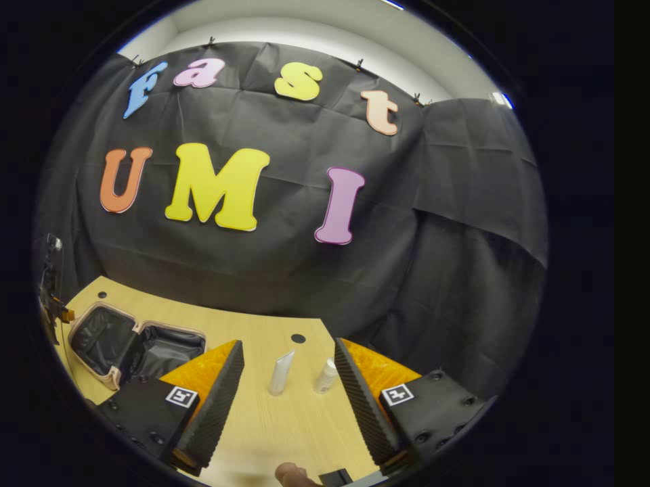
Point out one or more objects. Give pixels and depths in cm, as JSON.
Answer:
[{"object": "tube", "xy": [282, 372], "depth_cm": 40.4}]

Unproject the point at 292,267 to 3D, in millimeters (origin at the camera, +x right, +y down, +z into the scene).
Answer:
(-118, 100, 820)

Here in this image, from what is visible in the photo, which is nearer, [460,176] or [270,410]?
[270,410]

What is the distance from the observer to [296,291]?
0.853 metres

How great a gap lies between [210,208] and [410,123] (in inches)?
39.83

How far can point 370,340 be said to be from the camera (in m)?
1.067

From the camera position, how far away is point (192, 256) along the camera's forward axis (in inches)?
27.77

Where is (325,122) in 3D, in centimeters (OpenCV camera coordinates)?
(2.4, -52.8, 74.7)

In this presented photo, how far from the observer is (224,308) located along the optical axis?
2.592 ft

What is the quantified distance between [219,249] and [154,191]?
0.372 meters

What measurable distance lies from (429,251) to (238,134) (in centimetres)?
97.4

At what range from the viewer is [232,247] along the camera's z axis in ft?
2.410

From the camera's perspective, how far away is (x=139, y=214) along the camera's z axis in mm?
627

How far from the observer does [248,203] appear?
0.723 meters

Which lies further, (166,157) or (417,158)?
(417,158)

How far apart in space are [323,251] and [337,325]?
397 millimetres

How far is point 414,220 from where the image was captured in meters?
1.012

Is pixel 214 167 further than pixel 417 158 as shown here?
No
